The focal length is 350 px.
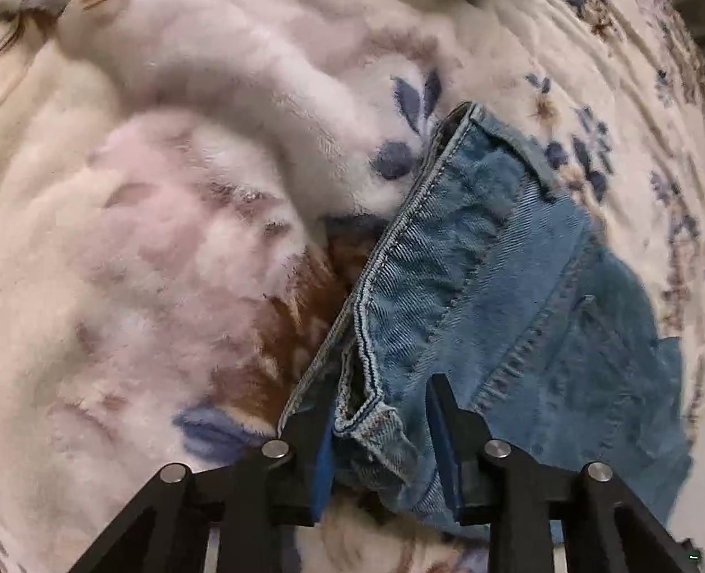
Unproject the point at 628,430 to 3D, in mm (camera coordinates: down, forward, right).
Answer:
(84, 139, 159)

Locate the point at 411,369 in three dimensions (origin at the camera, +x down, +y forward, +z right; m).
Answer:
(0.028, 0.113, 0.020)

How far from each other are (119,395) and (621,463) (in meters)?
0.26

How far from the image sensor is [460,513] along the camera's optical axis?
0.06m

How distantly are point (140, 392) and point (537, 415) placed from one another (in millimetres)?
174

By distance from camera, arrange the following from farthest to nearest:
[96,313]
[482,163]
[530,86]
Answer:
[530,86], [482,163], [96,313]

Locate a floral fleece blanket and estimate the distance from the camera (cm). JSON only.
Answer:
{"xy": [144, 225], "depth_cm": 10.8}

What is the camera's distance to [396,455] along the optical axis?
0.10 meters

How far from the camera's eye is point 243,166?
12.1 centimetres

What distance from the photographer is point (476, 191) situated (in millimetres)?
121

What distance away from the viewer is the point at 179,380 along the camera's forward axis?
4.47 inches

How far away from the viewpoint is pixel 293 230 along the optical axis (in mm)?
129

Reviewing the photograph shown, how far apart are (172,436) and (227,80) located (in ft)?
0.46

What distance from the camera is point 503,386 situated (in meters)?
0.13

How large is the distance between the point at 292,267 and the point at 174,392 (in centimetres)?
6.7

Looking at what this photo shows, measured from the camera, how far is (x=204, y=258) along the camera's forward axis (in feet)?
0.38

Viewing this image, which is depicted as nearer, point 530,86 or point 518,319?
point 518,319

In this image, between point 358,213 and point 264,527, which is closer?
point 264,527
